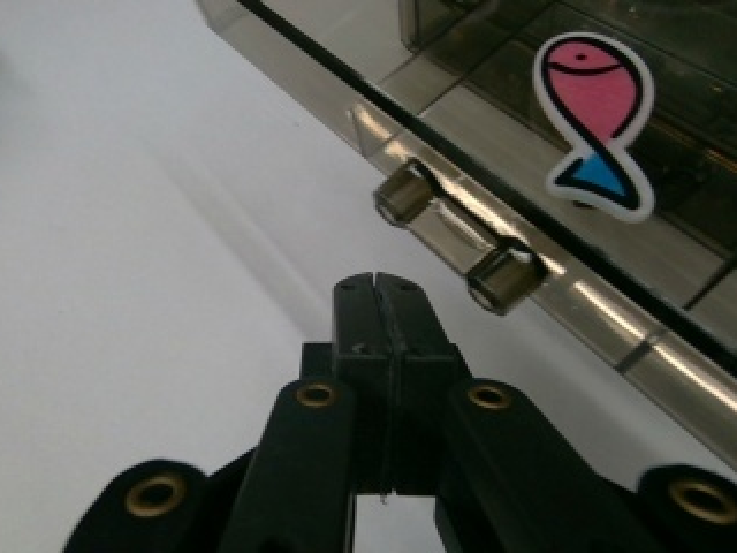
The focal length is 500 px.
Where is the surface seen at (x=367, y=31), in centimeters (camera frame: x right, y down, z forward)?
(-0.1, -11.7, 24.0)

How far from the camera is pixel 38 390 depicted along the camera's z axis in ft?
0.586

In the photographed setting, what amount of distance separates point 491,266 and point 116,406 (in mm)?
148

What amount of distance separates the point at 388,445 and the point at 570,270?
4.0 centimetres

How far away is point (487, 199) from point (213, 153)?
16.5 cm

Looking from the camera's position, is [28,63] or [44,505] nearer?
[44,505]

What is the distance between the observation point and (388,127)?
9.7 centimetres

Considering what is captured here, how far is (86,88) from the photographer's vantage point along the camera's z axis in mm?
253

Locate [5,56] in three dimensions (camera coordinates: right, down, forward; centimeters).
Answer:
(-21.5, -13.1, 27.7)

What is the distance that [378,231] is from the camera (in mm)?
189

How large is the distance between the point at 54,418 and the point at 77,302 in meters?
0.046

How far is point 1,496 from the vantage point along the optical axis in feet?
0.533

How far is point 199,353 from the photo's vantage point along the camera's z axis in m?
0.177

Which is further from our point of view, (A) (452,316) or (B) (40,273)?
(B) (40,273)

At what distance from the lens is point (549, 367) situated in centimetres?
15.9

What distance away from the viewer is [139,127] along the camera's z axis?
23.3cm

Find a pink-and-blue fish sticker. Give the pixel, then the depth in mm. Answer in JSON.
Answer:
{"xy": [593, 123], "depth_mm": 106}

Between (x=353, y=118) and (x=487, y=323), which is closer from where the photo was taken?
(x=353, y=118)
